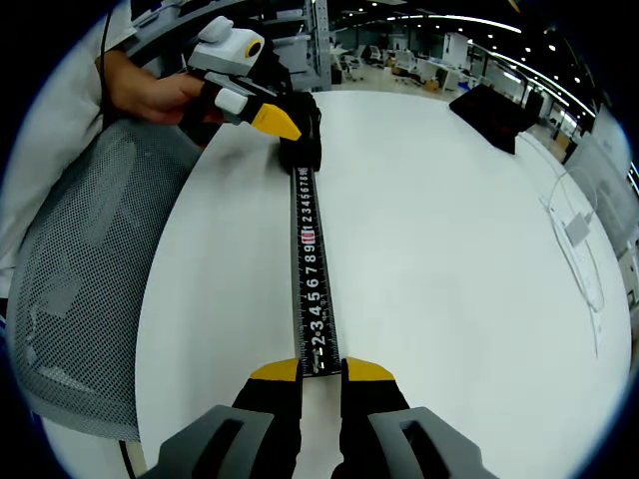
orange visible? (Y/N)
N.
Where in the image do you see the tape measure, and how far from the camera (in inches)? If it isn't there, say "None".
302,149, 8 inches
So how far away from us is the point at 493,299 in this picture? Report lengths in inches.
Approx. 5 inches.
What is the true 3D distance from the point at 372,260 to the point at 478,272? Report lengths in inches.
Approx. 4 inches.
